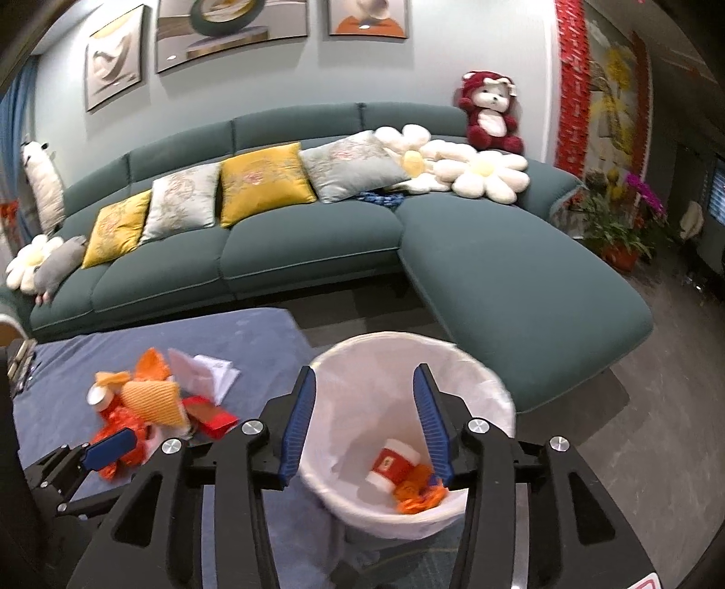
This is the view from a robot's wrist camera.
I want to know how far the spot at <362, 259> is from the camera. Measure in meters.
approximately 1.033 m
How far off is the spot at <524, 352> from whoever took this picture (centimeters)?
approximately 52.4 cm
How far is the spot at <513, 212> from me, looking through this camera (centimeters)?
approximately 107.3 cm
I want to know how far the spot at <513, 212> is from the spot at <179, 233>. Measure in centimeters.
approximately 150.6 cm
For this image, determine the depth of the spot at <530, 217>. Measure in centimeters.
approximately 103.7 cm
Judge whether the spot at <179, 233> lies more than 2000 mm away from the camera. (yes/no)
no
